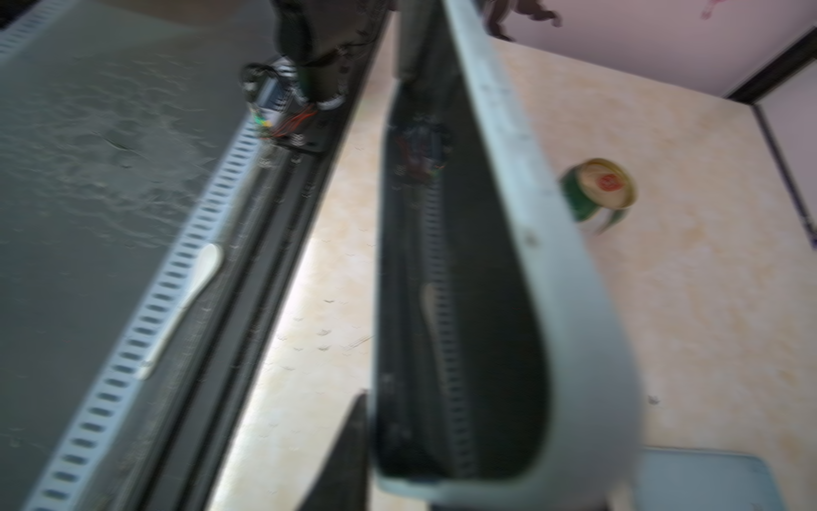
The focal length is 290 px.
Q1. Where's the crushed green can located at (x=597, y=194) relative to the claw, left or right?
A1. Right

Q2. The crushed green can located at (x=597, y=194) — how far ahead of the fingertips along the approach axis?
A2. 18.9 centimetres

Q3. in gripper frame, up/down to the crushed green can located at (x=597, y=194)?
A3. 0.6 centimetres up

